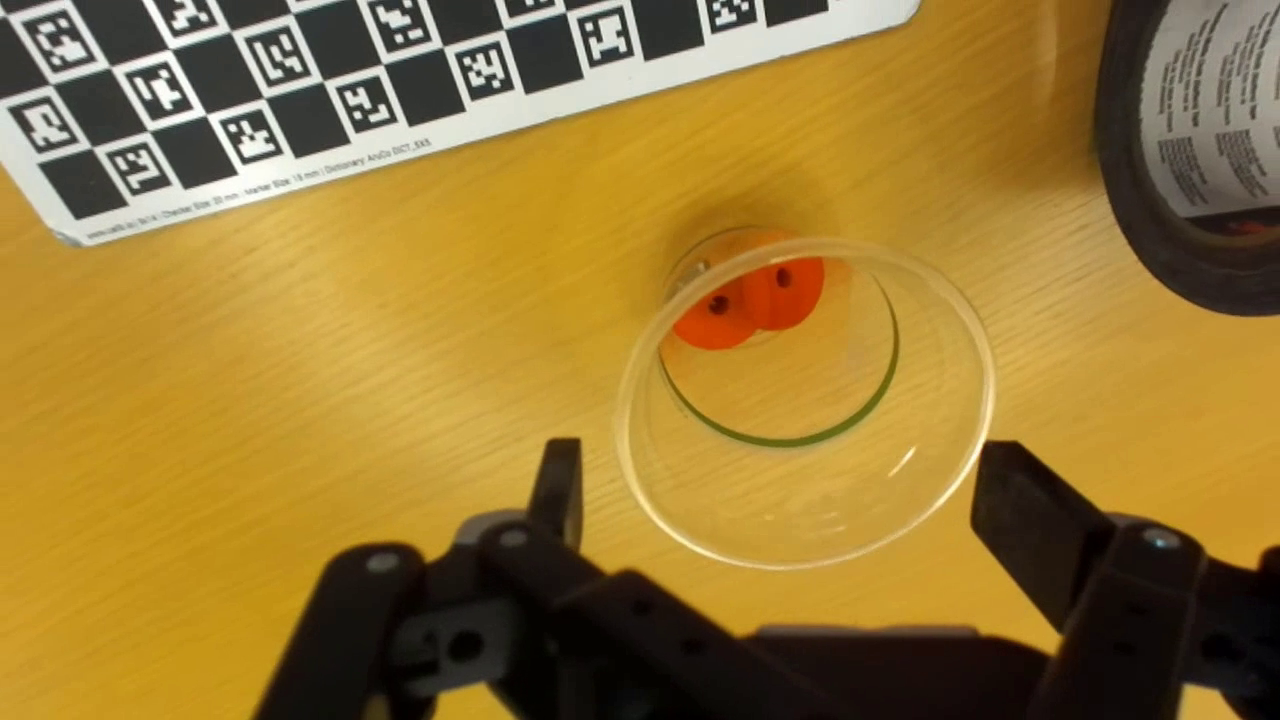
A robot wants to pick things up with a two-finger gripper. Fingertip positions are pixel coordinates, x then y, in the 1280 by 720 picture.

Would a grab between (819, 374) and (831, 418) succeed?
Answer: Yes

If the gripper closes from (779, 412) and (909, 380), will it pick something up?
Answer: No

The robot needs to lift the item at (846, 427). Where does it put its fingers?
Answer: [[832, 340], [854, 448]]

